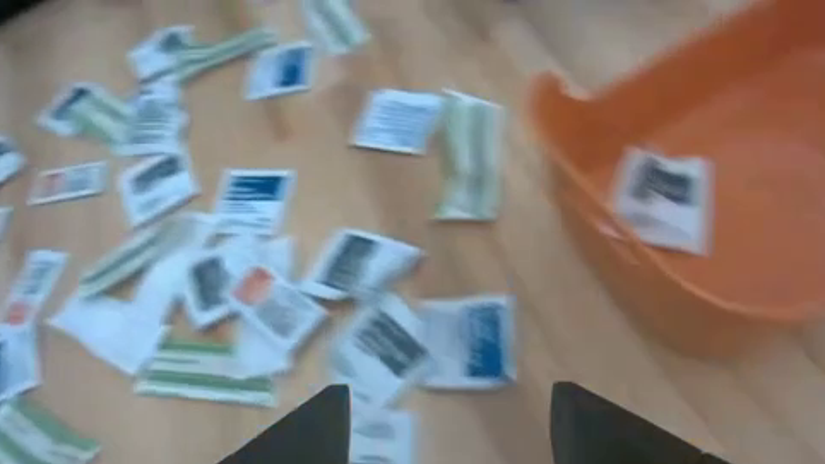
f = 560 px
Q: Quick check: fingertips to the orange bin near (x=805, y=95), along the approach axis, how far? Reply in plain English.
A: Estimated 211 millimeters.
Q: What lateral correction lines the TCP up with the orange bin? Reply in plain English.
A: Best guess: 198 millimeters to the right.
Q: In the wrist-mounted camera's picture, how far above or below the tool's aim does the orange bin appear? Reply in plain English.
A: About 61 millimeters up.
